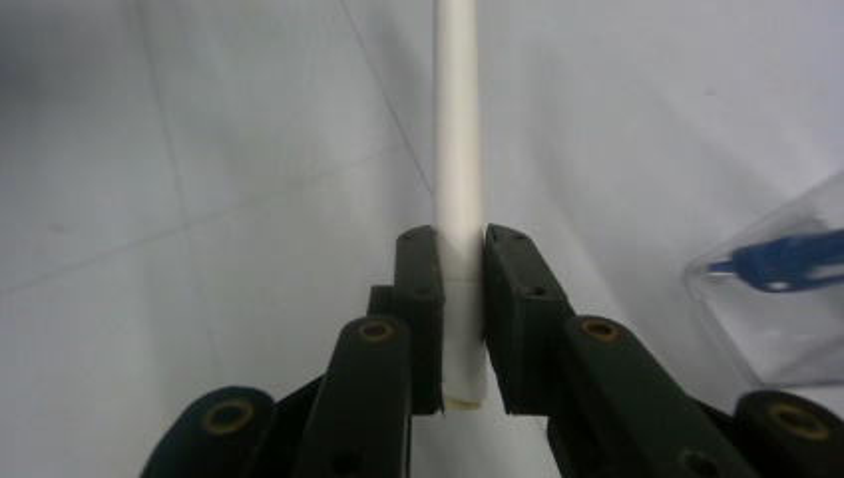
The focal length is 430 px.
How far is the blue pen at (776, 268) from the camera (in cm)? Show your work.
True size: about 1.5 cm
Opposite edges: (774, 240), (779, 292)
Size in pixels = sqrt((779 - 774)^2 + (292 - 240)^2) = 52 px
Distance = focal length * true size / size in pixels = 430 * 1.5 / 52 = 12.4 cm
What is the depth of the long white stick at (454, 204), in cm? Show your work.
True size: about 1.0 cm
Opposite edges: (434, 205), (482, 204)
Size in pixels = sqrt((482 - 434)^2 + (205 - 204)^2) = 48 px
Distance = focal length * true size / size in pixels = 430 * 1.0 / 48 = 9.0 cm
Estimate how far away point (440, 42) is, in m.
0.102
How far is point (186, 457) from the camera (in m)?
0.049
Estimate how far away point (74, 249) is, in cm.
16.0
